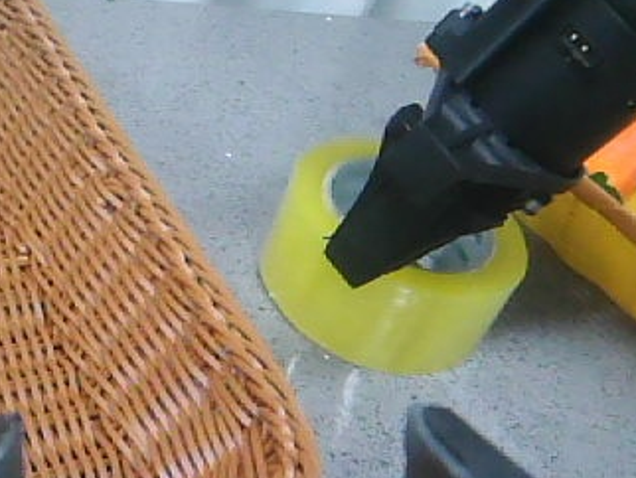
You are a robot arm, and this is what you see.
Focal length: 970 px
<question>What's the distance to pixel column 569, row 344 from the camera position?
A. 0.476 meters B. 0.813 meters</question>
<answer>A</answer>
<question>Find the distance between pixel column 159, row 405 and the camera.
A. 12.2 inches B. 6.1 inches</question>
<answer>A</answer>
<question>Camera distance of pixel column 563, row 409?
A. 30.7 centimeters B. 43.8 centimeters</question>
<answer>B</answer>
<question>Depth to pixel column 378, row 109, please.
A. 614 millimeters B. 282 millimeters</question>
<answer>A</answer>
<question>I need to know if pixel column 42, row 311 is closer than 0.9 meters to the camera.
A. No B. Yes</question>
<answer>B</answer>
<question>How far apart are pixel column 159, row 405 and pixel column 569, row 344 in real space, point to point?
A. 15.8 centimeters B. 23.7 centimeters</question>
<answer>B</answer>
